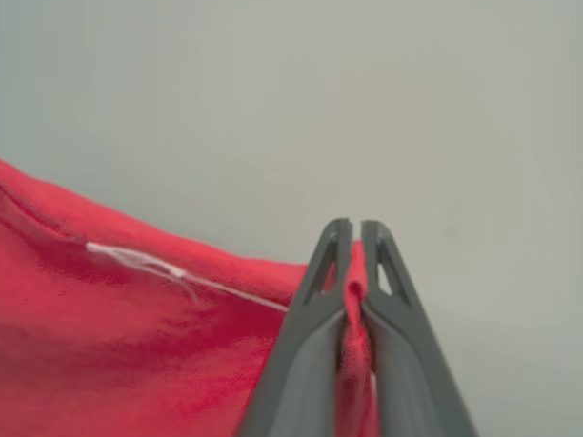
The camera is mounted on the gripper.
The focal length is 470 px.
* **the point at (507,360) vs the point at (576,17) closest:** point at (576,17)
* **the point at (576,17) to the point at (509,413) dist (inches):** 17
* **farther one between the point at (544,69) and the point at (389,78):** point at (389,78)
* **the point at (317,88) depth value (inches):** 18
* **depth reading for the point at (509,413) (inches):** 21
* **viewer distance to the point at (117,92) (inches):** 22
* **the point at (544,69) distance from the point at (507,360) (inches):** 12
